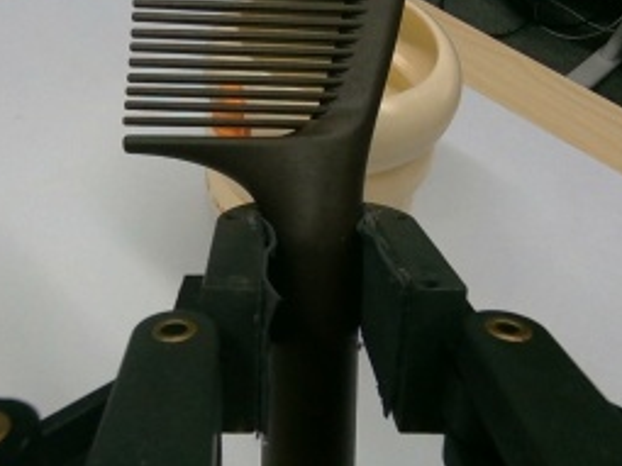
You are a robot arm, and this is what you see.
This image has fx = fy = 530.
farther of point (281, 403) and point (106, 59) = point (106, 59)
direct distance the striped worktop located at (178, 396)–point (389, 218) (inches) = Striped worktop not found.
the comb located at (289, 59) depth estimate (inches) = 3.7
